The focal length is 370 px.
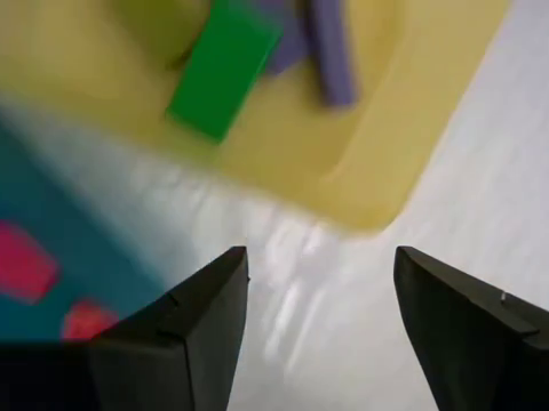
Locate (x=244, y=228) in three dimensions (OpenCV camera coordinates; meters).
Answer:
(-0.018, 0.014, 0.218)

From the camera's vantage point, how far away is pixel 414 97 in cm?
20.8

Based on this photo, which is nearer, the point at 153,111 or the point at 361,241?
the point at 153,111

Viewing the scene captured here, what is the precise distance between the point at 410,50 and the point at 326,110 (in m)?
0.056

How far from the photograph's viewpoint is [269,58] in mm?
180

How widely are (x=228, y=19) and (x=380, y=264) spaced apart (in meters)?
0.164

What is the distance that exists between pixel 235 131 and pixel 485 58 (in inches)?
5.80

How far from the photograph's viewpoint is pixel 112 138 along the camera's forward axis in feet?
0.645

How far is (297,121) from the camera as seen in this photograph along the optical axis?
0.670 ft

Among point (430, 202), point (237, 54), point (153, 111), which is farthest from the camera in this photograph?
point (430, 202)

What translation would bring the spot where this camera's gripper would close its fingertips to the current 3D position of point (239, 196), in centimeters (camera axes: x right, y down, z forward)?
(-3.3, -2.4, 10.4)

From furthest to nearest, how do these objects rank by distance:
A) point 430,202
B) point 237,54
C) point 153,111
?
point 430,202 → point 153,111 → point 237,54

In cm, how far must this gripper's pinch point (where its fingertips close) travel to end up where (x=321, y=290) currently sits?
13.1

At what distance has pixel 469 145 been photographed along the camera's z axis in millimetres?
219

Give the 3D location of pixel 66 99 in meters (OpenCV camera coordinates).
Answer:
(-0.105, -0.053, 0.189)

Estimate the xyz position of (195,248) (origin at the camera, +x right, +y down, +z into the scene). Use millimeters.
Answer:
(-46, 25, 218)

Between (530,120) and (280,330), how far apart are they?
201 mm

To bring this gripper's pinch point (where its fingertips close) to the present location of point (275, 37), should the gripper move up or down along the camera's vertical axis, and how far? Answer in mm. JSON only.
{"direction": "up", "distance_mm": 95}

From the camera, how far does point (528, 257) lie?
24.5 cm

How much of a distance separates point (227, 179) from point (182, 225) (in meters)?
0.037

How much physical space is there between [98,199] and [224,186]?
6.8 cm

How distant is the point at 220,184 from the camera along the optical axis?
0.687ft

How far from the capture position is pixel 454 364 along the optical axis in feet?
0.243

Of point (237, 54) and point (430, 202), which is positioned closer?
point (237, 54)

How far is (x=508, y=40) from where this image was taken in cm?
20.5

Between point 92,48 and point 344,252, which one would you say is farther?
point 344,252

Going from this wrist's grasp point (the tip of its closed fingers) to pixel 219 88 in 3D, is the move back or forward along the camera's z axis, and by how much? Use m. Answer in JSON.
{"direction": "forward", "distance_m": 0.068}
